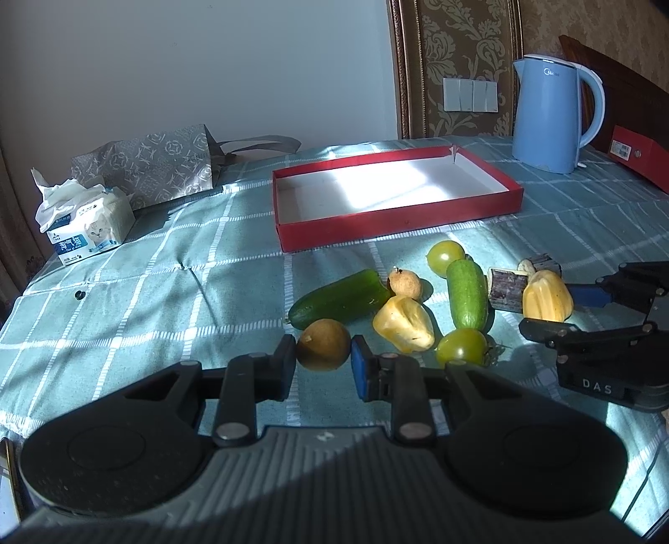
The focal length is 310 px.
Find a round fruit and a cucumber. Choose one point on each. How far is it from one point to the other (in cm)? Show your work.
Round fruit: at (324, 344), depth ≈ 14.1 cm
Cucumber: at (356, 295), depth ≈ 23.2 cm
Offset across the image ≈ 2.8 cm
Depth offset = 23.2 − 14.1 = 9.1 cm
Distance = √(offset across the image² + depth offset²) = √(2.8² + 9.1²) = 9.5 cm
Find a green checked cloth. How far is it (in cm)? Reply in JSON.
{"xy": [200, 282], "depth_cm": 30.7}
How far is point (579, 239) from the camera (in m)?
0.292
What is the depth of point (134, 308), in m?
0.284
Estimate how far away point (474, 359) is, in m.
0.172
